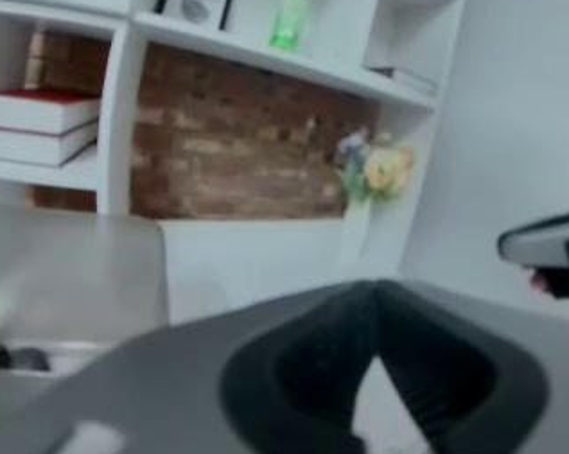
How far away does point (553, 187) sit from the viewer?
539 mm

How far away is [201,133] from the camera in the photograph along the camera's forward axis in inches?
28.34

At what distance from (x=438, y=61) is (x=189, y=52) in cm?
66.4

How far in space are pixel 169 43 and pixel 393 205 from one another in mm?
724

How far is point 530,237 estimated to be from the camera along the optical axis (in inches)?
6.36

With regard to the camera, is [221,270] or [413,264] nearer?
[221,270]

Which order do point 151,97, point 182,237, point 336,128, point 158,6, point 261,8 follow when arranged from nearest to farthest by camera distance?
point 158,6 < point 261,8 < point 151,97 < point 182,237 < point 336,128

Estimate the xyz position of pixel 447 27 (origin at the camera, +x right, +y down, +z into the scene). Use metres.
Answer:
(0.407, -0.517, 0.486)

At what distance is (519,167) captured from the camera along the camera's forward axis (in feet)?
2.06

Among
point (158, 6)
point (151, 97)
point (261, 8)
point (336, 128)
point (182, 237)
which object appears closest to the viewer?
point (158, 6)

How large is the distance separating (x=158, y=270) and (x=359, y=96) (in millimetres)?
790

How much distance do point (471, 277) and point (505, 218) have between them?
0.869ft

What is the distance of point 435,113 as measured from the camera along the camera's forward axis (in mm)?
596

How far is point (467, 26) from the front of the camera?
681 millimetres

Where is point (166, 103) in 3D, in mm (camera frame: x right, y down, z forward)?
(-318, -294, 656)

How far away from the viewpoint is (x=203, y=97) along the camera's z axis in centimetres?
67.6

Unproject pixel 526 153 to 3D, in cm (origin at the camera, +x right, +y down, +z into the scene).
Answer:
(74.5, -19.1, 59.7)

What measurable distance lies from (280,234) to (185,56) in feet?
1.83

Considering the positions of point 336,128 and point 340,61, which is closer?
point 340,61

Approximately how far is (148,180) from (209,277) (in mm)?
301

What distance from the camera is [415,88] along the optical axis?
529mm

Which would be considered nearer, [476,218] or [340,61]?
[340,61]

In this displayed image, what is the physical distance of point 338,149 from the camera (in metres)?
0.88
